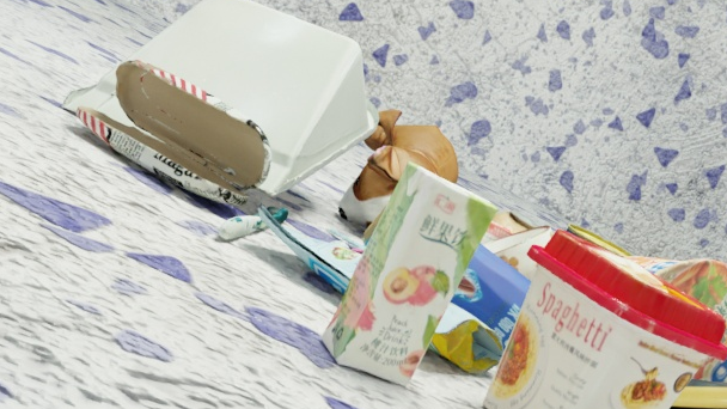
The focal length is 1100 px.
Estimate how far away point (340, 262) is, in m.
0.781
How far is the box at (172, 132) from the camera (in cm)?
88.5
